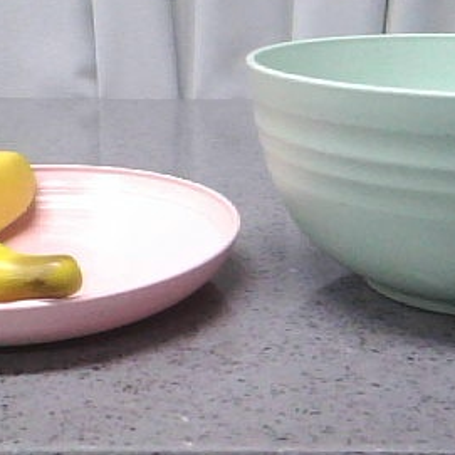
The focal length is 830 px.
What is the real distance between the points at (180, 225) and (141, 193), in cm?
3.7
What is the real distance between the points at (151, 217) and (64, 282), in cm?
16.5
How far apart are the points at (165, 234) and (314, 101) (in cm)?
15.2
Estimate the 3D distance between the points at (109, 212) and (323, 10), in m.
0.46
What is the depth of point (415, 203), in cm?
28.1
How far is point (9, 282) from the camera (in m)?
0.28
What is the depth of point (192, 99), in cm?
84.9
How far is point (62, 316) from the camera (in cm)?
28.6
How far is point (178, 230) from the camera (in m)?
0.42
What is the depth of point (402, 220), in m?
0.29
